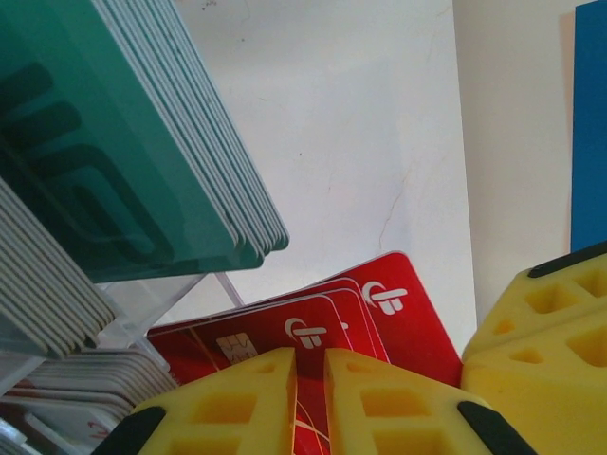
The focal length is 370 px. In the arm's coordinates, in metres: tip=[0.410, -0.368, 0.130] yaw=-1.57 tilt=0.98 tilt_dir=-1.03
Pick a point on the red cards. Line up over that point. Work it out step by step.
Red cards: pixel (379, 313)
Where the gripper would land: (310, 365)
Gap right in the picture ≈ 0.006 m
Gap up in the picture ≈ 0.014 m
Picture right, in the arm's axes = (cos(yaw), sin(yaw)) = (cos(-1.57), sin(-1.57)) = (0.001, -1.000)
Picture up, in the arm's axes = (-sin(yaw), cos(yaw)) = (1.000, 0.001)
Move = gap right × picture right + gap up × picture up = 0.006 × (0.001, -1.000) + 0.014 × (1.000, 0.001) = (0.014, -0.006) m
Target = tip + move = (0.410, -0.368) + (0.014, -0.006) = (0.424, -0.374) m
Distance to move = √(0.014² + (-0.006)²) = 0.015 m
Lined up before moving (within 0.02 m)? 0.015 < 0.02, so yes
